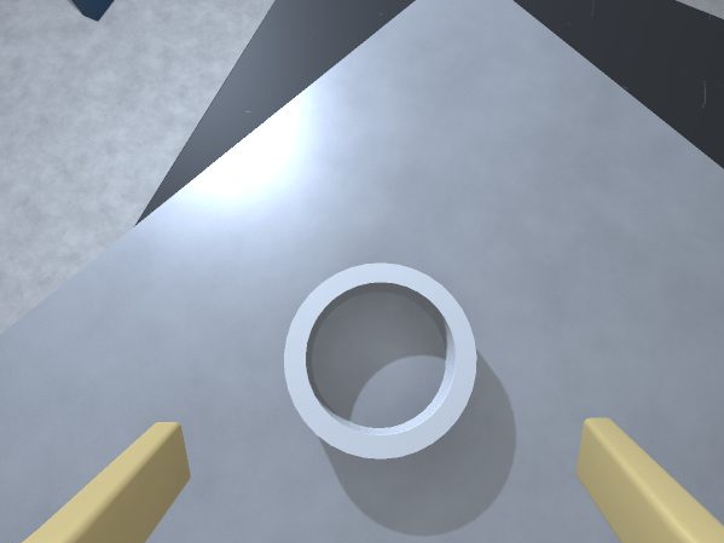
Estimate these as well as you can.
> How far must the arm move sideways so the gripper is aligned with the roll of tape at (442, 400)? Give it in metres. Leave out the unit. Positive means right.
+0.028
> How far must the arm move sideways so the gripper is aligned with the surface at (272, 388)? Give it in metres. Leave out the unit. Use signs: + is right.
-0.062
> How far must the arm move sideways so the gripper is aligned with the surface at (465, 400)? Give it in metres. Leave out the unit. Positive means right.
+0.040
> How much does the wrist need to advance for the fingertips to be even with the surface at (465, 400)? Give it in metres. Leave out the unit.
0.088
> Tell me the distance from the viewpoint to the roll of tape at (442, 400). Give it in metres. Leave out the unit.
0.187
